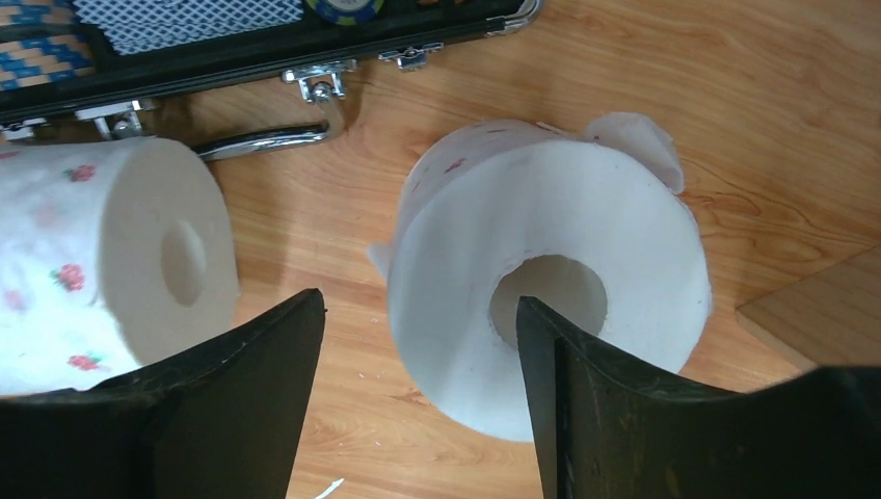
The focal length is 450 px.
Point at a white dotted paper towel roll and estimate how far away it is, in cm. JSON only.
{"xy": [539, 217], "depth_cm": 14.2}
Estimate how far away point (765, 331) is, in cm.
25.5
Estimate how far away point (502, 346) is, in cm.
15.4
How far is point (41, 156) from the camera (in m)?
0.170
